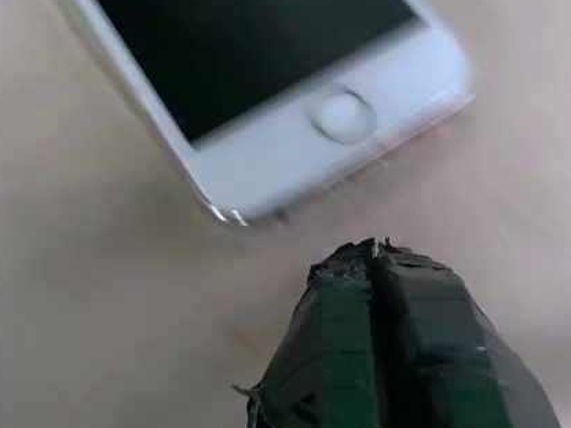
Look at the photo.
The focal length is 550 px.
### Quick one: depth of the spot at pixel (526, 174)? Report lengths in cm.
10.9 centimetres

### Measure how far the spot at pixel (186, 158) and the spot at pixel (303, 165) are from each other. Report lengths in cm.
2.2 centimetres

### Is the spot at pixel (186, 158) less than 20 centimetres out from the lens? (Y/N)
Y

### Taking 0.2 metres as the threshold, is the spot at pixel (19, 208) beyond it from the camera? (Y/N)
N

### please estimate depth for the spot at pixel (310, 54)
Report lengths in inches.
4.3 inches

